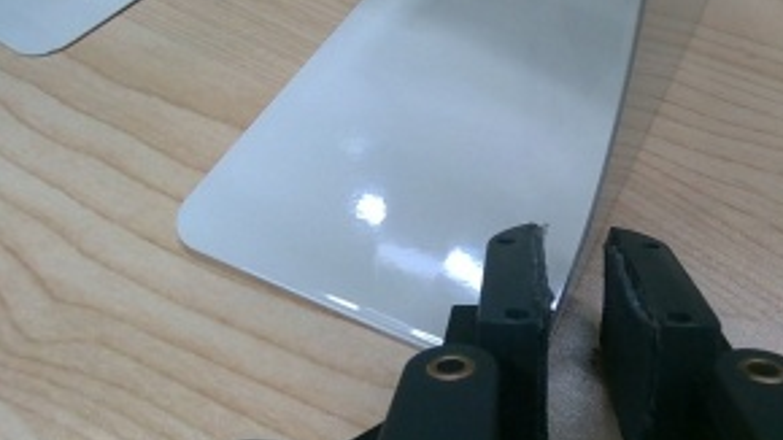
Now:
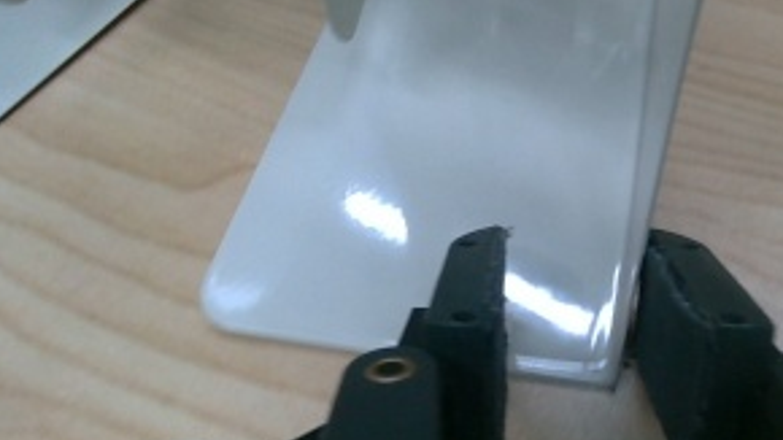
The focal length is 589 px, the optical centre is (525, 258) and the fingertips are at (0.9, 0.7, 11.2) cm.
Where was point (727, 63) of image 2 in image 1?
[772, 52]
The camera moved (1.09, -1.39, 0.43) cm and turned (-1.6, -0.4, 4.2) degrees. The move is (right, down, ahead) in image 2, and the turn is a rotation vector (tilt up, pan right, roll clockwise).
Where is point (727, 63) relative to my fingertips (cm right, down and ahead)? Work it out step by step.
Match in image 1: (772, 52)
Lens distortion: small
With the camera's turn undone = (772, 52) rotated by (1.6, 0.4, -4.2) degrees = (763, 15)
Shift in y = 15 - 63 = -48 px
Pixels from centre = 15 - 258 = -243 px
Depth = (focal length × move down - pixels from centre × move ahead) / shift = (589 × (-1.39) - (-243) × 0.43) / (-48) = (-818.71 - (-104.49)) / (-48) = -714.22 / (-48) = 14.9 cm
Right of the camera = (x - centre x) × depth / focal length = (727 - 525) × 14.9 / 589 = 5.1 cm
Down from the camera = (y - centre y) × depth / focal length = (63 - 258) × 14.9 / 589 = -4.9 cm
Offset = (right, down, depth) - fingertips = (5.1, -4.9, 14.9) - (0.9, 0.7, 11.2) = (4.2, -5.6, 3.7) cm
Between the fingers? no
